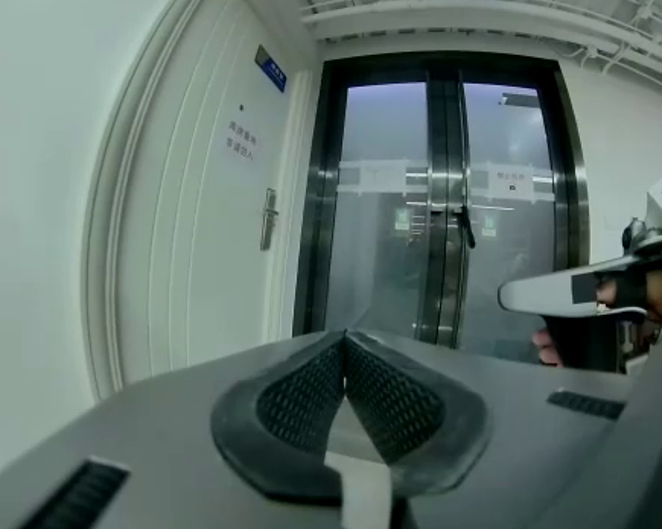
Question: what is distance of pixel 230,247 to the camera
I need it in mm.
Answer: 987 mm

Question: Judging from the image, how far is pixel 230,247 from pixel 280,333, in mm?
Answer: 665 mm

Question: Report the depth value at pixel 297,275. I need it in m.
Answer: 1.556 m

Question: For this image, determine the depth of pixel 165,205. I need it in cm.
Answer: 65.2 cm

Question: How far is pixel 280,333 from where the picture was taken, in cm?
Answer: 140.4 cm

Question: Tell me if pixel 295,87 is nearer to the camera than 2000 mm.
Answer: Yes

